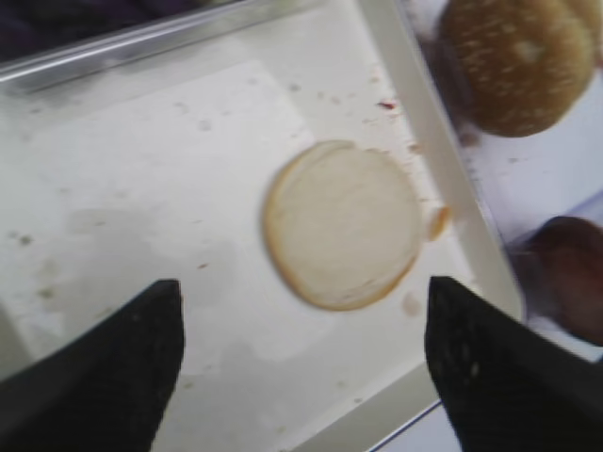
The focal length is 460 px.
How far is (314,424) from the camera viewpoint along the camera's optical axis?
24.7cm

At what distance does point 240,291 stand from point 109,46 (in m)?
0.129

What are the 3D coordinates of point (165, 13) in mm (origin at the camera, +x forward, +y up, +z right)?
(220, 90, -65)

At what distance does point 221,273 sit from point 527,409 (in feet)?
0.587

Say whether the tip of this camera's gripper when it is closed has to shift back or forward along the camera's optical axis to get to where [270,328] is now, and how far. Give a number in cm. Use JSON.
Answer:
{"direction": "forward", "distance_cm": 12.0}

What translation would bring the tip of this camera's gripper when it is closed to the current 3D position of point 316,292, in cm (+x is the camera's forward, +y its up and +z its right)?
(13.0, -2.0, 0.6)

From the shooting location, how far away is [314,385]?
0.248 m

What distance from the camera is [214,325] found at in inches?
9.10

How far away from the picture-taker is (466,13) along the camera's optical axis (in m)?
0.241

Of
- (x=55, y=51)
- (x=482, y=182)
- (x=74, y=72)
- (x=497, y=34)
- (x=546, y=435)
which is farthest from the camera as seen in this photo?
(x=482, y=182)

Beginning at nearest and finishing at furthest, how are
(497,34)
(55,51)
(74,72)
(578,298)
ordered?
1. (55,51)
2. (74,72)
3. (497,34)
4. (578,298)

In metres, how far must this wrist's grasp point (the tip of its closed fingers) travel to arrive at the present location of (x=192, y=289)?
0.122

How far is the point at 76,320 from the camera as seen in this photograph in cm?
21.0

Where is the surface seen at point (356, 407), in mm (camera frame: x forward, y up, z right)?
(256, -112, 30)

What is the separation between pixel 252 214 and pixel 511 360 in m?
0.176

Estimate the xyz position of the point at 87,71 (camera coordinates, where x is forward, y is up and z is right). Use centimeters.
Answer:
(21.4, 6.1, -9.9)

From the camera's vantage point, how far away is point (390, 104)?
0.277m

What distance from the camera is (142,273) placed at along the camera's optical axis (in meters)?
0.221

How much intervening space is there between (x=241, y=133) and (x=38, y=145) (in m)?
0.093

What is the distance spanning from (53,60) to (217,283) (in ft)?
0.402

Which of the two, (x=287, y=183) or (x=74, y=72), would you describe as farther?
(x=287, y=183)

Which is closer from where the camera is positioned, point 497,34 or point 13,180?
point 13,180

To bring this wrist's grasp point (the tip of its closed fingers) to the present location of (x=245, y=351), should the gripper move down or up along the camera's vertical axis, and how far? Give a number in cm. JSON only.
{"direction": "down", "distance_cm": 4.7}

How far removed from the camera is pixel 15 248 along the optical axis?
0.665 ft

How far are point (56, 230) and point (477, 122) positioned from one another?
8.88 inches

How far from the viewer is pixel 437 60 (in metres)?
0.269

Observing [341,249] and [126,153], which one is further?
[341,249]
